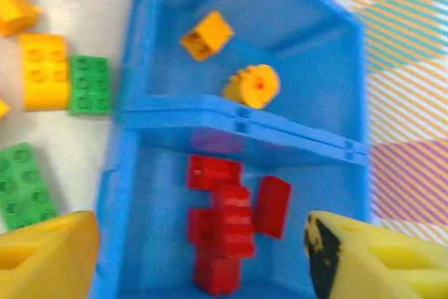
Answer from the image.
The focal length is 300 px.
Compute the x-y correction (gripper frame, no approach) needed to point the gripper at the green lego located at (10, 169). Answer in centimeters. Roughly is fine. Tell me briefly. Go 13 cm to the left and 6 cm down.
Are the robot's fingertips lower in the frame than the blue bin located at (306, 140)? Yes.
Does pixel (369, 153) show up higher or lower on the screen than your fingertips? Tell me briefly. Pixel (369, 153) is higher in the 2D image.
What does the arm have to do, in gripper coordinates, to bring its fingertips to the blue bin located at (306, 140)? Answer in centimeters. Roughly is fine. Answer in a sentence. You'd move 9 cm to the right, 6 cm down and 15 cm forward.
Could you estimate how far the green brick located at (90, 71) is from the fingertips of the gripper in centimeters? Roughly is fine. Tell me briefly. 20 cm away.
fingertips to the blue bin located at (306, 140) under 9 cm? No
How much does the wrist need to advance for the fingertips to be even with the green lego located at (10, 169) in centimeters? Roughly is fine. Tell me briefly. That'd be 10 cm.
